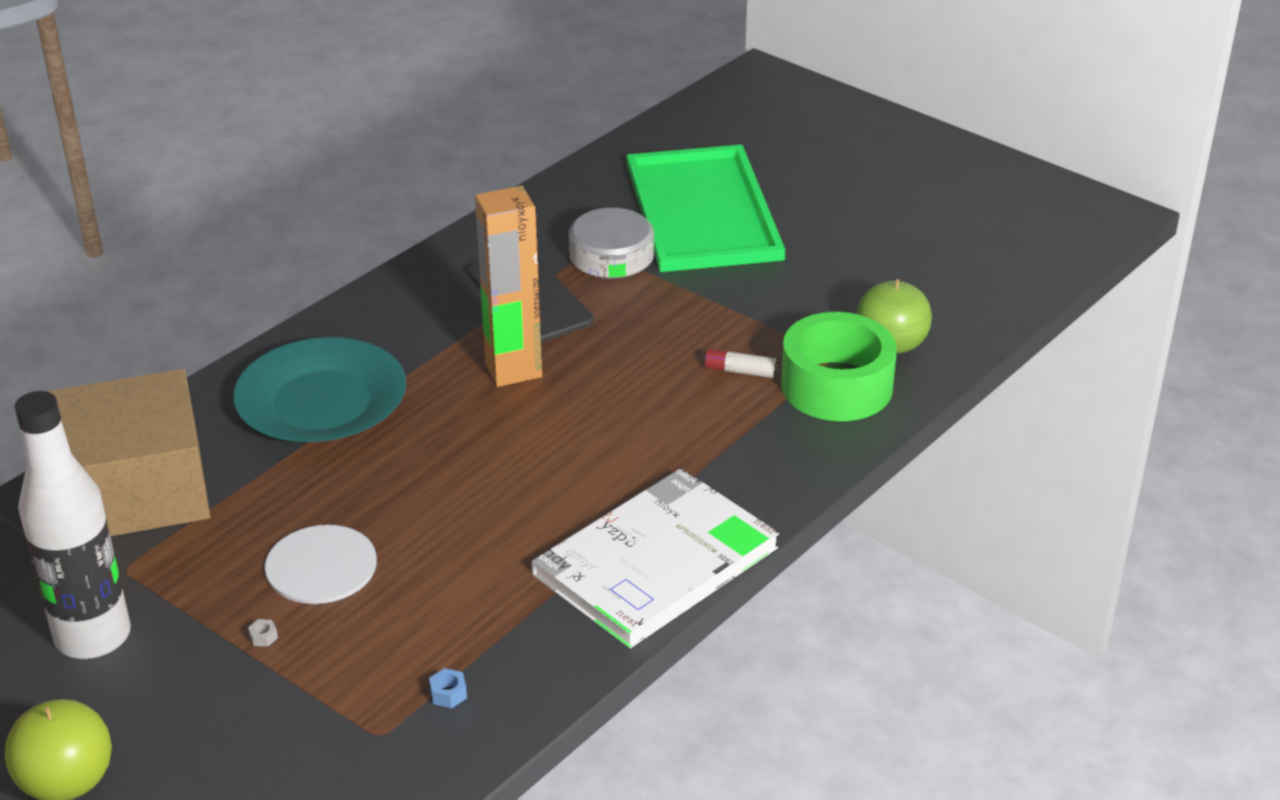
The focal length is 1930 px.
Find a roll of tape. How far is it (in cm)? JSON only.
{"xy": [837, 385], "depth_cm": 172.2}
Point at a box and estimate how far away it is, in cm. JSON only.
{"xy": [138, 449], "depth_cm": 159.3}
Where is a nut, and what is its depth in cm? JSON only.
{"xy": [448, 681], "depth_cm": 148.5}
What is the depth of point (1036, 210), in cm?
202.7
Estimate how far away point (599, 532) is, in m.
1.603
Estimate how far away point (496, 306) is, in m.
1.732
